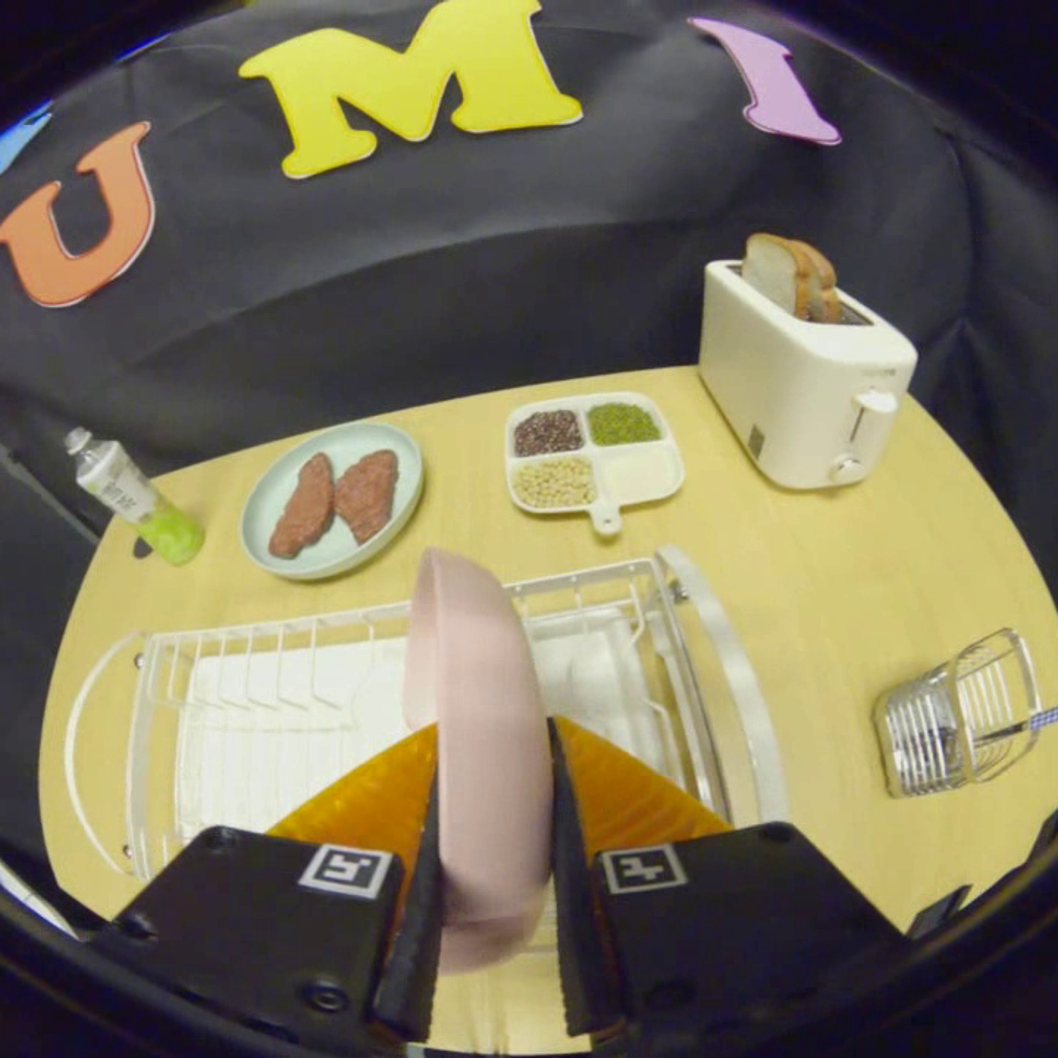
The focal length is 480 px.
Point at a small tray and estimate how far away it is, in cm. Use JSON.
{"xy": [635, 468], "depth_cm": 41.4}
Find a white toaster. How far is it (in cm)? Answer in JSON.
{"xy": [804, 379], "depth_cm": 26.8}
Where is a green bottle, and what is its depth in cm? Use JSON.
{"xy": [112, 479], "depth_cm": 33.4}
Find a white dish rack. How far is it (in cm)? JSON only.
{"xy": [269, 700], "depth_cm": 33.8}
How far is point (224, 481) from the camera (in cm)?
57.9
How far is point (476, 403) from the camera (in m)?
0.54
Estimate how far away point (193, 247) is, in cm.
35.0
